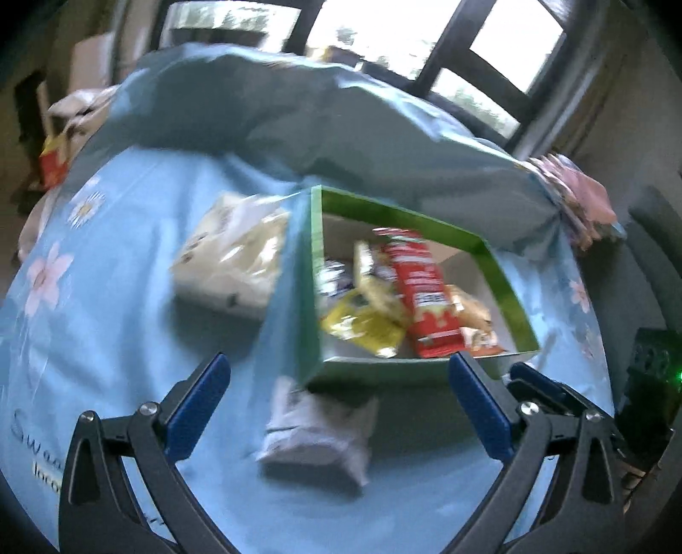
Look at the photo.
As far as I can tell, the spot at pixel <251, 383> is 18.3 centimeters from the camera.
The depth of the spot at pixel <156, 381> is 14.6 centimeters.
The picture puts the spot at pixel <185, 216> at a depth of 25.8 centimeters.
The spot at pixel <357, 277> lies at roughly 23.1 centimeters from the camera.
The camera sees the spot at pixel <438, 287> at a depth of 22.9 centimeters.
The spot at pixel <137, 370> lies at roughly 14.4 centimeters from the camera.
The range from the camera to the spot at pixel <351, 258> is 32.1 centimeters.
Between the spot at pixel <357, 277> and the spot at pixel <438, 287>, the distance is 7.5 centimeters.
